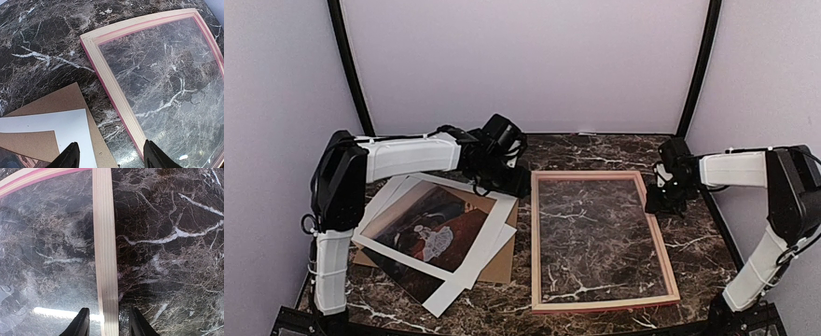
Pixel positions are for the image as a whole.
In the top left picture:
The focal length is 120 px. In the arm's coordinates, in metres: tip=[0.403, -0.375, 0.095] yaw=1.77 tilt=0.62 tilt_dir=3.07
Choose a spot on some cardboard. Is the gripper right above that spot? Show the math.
Cardboard: pixel (67, 101)
Spot straight below the gripper: (101, 130)
Error right in the picture ≈ -0.049 m
Error up in the picture ≈ 0.042 m
Picture right, in the arm's axes = (cos(yaw), sin(yaw)) = (cos(1.77), sin(1.77)) = (-0.198, 0.980)
Picture up, in the arm's axes = (-sin(yaw), cos(yaw)) = (-0.980, -0.198)
Move = error right · picture right + error up · picture up = -0.049 · (-0.198, 0.980) + 0.042 · (-0.980, -0.198) = (-0.031, -0.056) m
Goal = tip + move = (0.403, -0.375) + (-0.031, -0.056) = (0.372, -0.431) m
Distance to move = √((-0.031)² + (-0.056)²) = 0.064 m
Lined up (within 0.02 m)? 0.064 ≥ 0.02, so no
